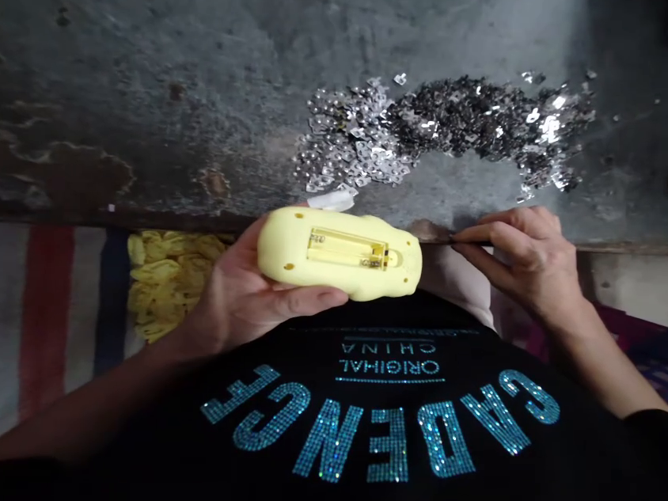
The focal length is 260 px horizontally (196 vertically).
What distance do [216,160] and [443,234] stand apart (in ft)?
0.670

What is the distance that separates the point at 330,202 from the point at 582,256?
1289 mm

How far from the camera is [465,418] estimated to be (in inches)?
4.63

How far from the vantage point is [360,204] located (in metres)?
0.225

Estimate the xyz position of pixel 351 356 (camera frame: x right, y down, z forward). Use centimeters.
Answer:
(1.1, 8.9, 16.0)

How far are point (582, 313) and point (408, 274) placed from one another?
0.511 ft

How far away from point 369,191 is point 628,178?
0.894 ft

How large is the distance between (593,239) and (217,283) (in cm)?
33.2

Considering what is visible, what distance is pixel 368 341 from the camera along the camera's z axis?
6.84 inches

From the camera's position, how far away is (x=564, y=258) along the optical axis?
0.149 meters

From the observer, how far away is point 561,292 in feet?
0.520

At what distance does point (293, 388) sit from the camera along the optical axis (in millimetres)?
143

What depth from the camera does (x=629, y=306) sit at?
0.841 m

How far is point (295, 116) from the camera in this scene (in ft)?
0.757

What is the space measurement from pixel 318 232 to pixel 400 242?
63 mm

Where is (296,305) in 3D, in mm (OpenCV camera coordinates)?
(-19, 39, 144)

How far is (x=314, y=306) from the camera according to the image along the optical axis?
0.140 m

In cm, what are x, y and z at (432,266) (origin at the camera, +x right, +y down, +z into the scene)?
(13.0, 2.8, 31.7)
